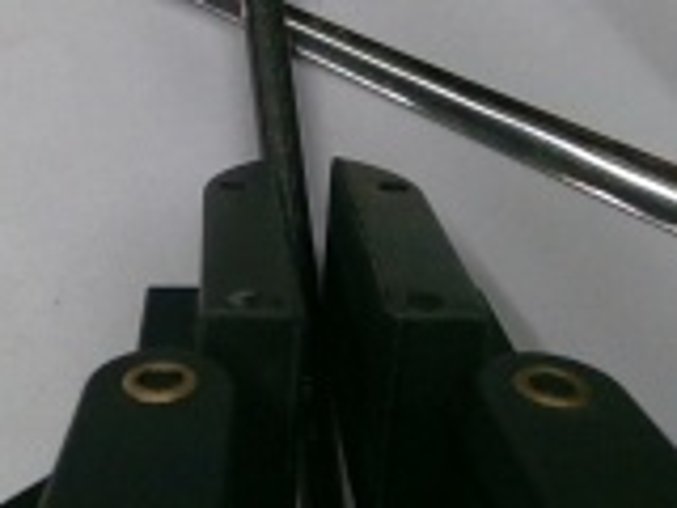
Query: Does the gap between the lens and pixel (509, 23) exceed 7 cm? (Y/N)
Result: Y
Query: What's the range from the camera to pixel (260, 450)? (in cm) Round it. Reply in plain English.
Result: The z-distance from the camera to pixel (260, 450) is 8 cm.
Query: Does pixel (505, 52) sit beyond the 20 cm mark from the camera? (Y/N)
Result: N
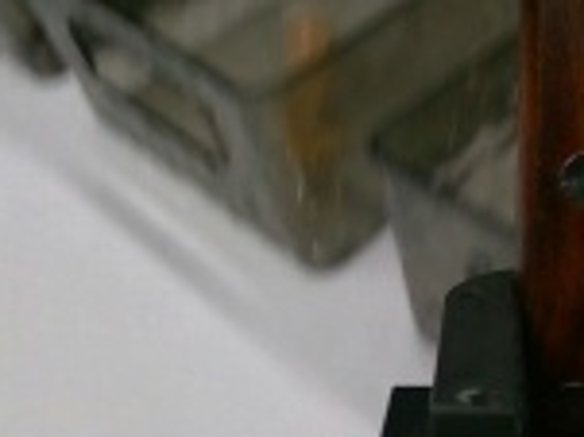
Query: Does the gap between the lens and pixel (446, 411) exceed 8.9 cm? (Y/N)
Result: N
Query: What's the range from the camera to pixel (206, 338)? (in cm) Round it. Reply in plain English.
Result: The z-distance from the camera to pixel (206, 338) is 28 cm.
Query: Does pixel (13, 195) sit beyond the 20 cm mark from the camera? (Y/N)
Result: Y
